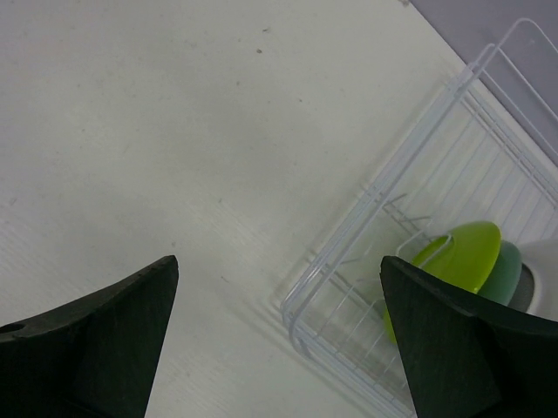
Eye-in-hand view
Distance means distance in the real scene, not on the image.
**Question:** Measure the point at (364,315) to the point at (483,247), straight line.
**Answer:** Best guess: 15.6cm.

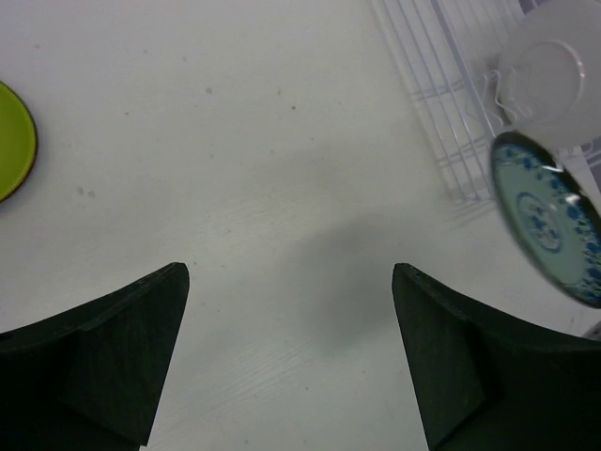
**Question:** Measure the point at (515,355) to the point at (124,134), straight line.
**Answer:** Best guess: 42.6cm.

